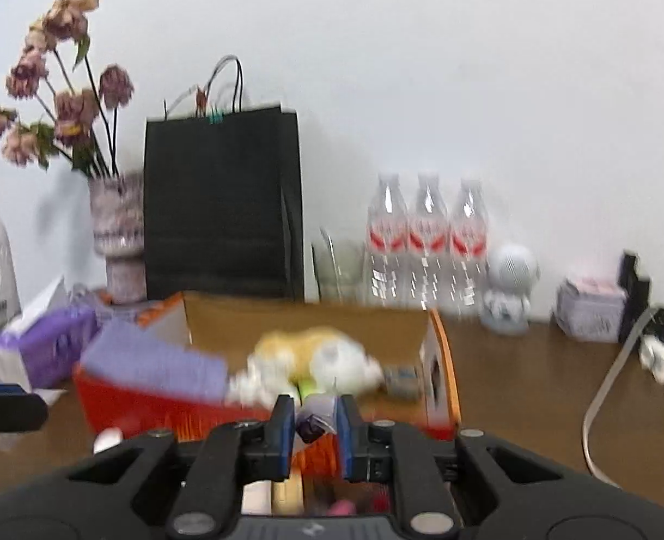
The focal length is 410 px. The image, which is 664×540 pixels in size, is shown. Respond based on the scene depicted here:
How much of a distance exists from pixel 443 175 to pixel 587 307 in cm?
31.3

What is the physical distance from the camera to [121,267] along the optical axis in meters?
0.677

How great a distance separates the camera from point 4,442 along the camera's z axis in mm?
284

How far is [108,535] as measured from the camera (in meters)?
0.044

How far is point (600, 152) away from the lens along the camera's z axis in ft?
1.808

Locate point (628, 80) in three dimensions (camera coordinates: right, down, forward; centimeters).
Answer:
(50.7, -33.9, 50.0)

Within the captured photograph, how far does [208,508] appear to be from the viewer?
56mm

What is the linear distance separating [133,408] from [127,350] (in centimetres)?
9.0

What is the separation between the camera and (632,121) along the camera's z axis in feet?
1.700

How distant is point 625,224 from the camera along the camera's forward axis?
1.863 ft

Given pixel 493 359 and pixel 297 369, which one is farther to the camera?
pixel 493 359

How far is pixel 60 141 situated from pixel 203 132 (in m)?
0.247

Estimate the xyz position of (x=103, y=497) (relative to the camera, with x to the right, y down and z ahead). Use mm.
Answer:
(-39, 38, 53)

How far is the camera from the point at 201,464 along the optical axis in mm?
71

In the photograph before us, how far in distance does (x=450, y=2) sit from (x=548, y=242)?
431mm

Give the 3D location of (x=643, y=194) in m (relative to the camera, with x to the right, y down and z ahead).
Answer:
(0.541, -0.146, 0.545)

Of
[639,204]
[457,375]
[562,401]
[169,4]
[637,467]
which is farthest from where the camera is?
[169,4]

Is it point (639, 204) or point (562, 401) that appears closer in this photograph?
point (562, 401)

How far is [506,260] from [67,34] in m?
0.724

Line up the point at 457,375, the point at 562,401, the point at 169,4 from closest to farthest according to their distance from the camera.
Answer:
the point at 562,401, the point at 457,375, the point at 169,4

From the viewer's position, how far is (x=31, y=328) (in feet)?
1.262

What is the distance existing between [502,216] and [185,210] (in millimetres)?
510

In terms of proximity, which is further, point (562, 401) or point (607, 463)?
point (562, 401)
